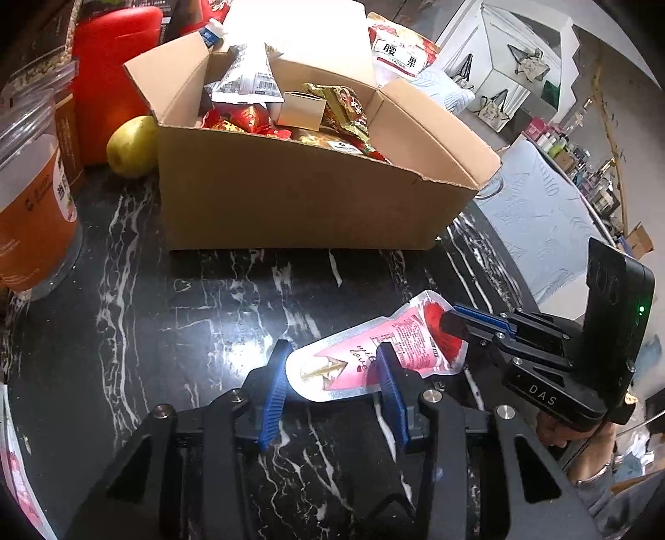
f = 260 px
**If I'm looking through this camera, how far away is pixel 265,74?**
Depth: 17.5 centimetres.

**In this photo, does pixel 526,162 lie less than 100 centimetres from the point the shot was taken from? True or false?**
True.

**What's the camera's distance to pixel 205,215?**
Roughly 12.9 centimetres from the viewpoint.

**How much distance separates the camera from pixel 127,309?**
The depth is 11.3 centimetres.

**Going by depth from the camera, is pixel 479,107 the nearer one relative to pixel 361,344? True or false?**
False.

